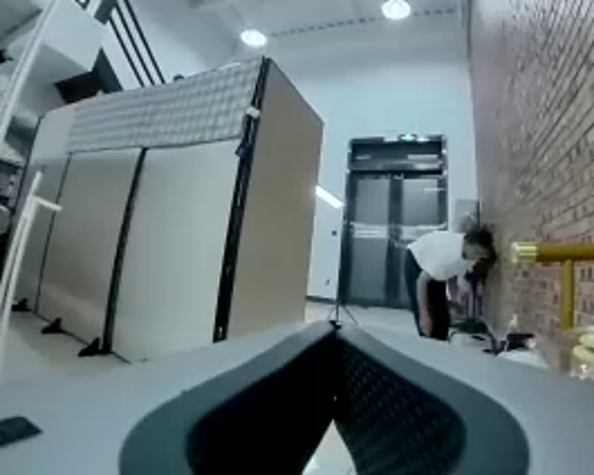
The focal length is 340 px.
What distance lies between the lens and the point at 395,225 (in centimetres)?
590.1

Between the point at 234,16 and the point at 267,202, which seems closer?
the point at 267,202

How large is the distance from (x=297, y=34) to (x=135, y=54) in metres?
4.40

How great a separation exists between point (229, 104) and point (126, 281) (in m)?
1.20

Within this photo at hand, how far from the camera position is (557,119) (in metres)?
1.22

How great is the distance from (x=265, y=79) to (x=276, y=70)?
0.14m

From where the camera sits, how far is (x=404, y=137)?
18.898ft

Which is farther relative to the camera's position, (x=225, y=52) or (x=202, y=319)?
(x=225, y=52)

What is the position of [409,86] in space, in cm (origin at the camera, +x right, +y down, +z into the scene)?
(215.4, -287.2, 579.8)

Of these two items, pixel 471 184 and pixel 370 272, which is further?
pixel 370 272

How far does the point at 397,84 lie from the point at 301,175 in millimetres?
4923

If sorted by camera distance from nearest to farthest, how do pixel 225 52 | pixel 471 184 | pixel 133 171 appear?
pixel 133 171
pixel 471 184
pixel 225 52

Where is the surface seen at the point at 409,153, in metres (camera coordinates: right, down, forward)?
(2.049, -1.495, 5.806)

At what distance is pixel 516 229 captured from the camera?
2230 mm

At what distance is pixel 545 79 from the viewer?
50.92 inches

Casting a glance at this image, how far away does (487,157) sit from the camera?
364.3cm

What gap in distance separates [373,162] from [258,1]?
412.5 cm

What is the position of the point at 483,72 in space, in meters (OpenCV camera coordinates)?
(2.429, -2.072, 3.616)

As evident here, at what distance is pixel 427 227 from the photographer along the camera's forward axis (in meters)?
5.65

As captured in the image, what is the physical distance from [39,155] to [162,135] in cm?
178.8

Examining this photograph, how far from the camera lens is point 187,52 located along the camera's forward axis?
5933mm

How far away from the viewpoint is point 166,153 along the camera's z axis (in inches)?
76.77

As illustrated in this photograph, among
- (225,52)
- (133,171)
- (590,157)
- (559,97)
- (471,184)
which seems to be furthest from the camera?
(225,52)
